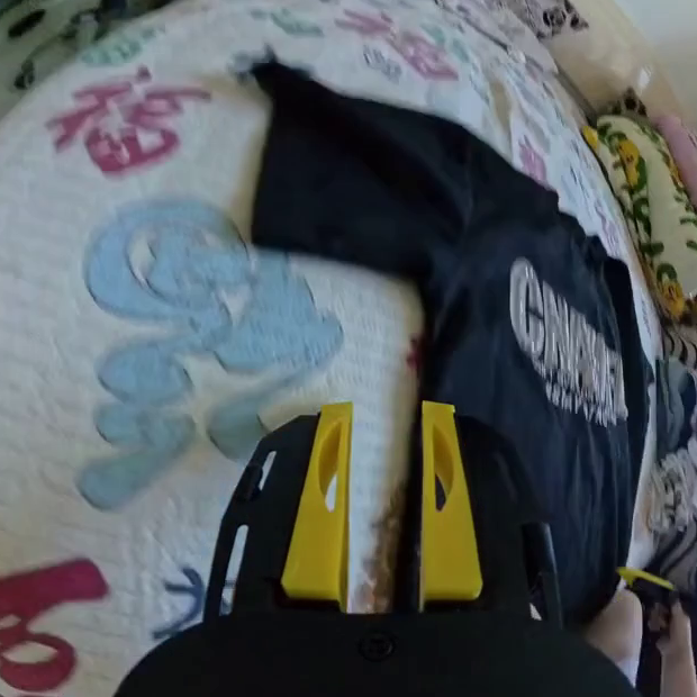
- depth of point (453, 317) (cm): 24.7
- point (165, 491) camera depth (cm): 14.0
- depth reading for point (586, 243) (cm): 45.9
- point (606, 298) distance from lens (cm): 44.8
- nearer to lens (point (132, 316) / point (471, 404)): point (132, 316)
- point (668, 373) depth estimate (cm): 69.6
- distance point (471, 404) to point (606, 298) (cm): 43.6
